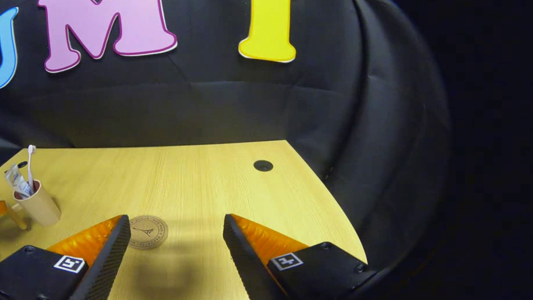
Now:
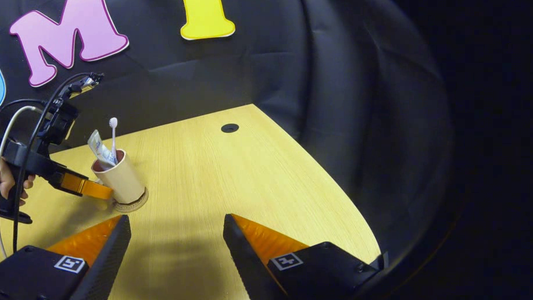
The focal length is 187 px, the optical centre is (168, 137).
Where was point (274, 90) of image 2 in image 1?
[311, 129]
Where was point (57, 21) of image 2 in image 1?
[96, 0]
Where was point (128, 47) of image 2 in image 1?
[174, 49]
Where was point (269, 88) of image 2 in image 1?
[306, 127]
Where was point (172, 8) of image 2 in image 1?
[235, 16]
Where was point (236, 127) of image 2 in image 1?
[269, 164]
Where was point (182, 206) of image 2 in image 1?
[205, 257]
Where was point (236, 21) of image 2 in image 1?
[298, 47]
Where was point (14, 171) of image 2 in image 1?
moved
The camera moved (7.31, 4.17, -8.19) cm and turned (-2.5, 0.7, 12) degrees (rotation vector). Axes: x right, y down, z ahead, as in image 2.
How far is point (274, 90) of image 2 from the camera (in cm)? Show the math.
Match in image 1: (311, 129)
Lens distortion: too large to triangulate
Depth ≈ 57.2 cm
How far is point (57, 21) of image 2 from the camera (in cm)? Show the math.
Match in image 1: (96, 0)
Lens distortion: too large to triangulate
Depth ≈ 37.9 cm
